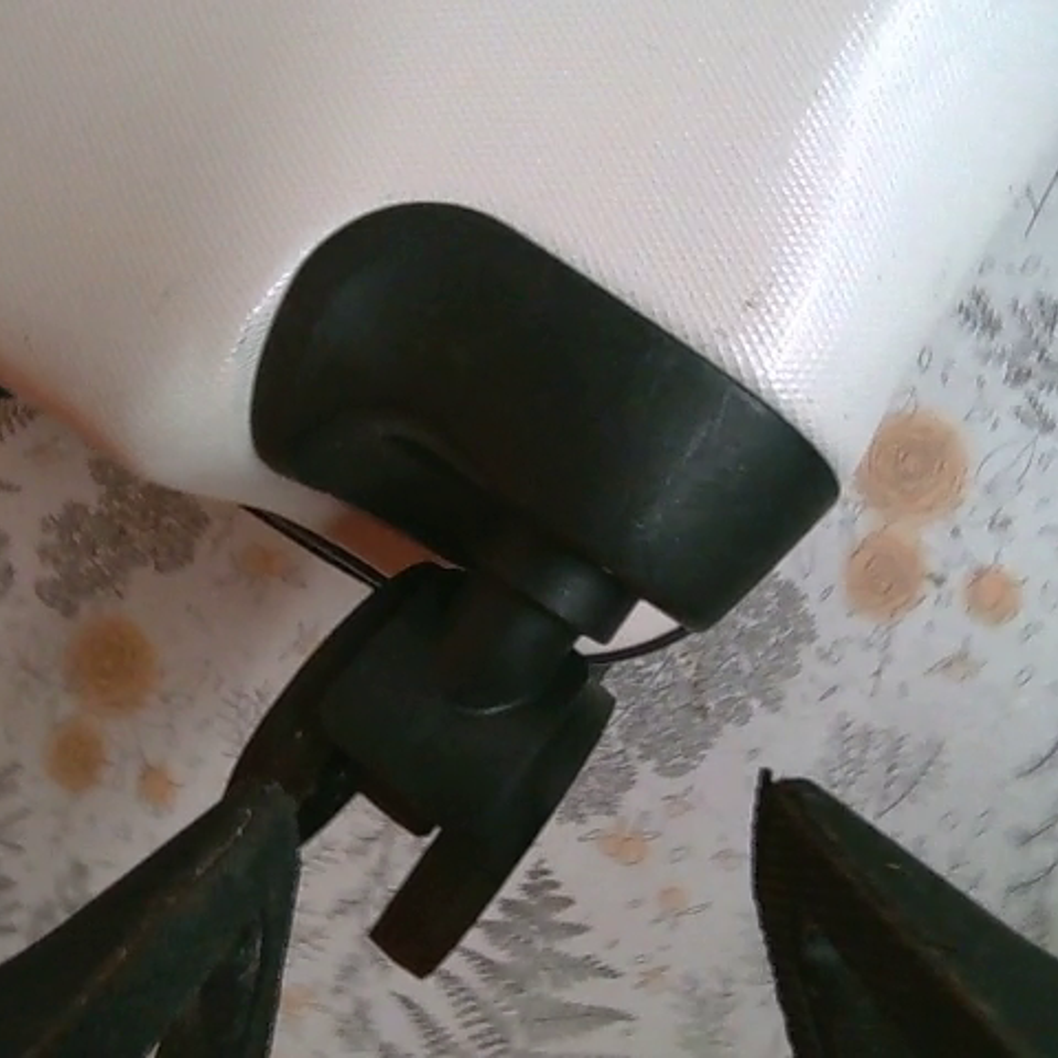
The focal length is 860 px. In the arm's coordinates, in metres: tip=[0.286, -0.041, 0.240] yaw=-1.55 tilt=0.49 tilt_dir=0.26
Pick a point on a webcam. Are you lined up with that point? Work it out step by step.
Webcam: pixel (468, 741)
Spot straight below the gripper: (552, 757)
Offset right in the image ≈ -0.011 m
Offset up in the image ≈ 0.003 m
Image right, in the arm's axes = (cos(yaw), sin(yaw)) = (cos(-1.55), sin(-1.55)) = (0.021, -1.000)
Image up, in the arm's axes = (-sin(yaw), cos(yaw)) = (1.000, 0.021)
Move = offset right · image right + offset up · image up = -0.011 · (0.021, -1.000) + 0.003 · (1.000, 0.021) = (0.003, 0.011) m
Goal = tip + move = (0.286, -0.041) + (0.003, 0.011) = (0.289, -0.030) m
Length of the move = √(0.003² + 0.011²) = 0.011 m
Lined up (within 0.02 m)? 0.011 < 0.02, so yes
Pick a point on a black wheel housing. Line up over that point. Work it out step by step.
Black wheel housing: pixel (534, 419)
Spot straight below the gripper: (552, 757)
Offset right in the image ≈ 0.001 m
Offset up in the image ≈ 0.046 m
Image right, in the arm's axes = (cos(yaw), sin(yaw)) = (cos(-1.55), sin(-1.55)) = (0.021, -1.000)
Image up, in the arm's axes = (-sin(yaw), cos(yaw)) = (1.000, 0.021)
Move = offset right · image right + offset up · image up = 0.001 · (0.021, -1.000) + 0.046 · (1.000, 0.021) = (0.046, 0.000) m
Goal = tip + move = (0.286, -0.041) + (0.046, 0.000) = (0.332, -0.041) m
Length of the move = √(0.046² + 0.000²) = 0.046 m
Lined up before the move (within 0.02 m)? 0.046 ≥ 0.02, so no
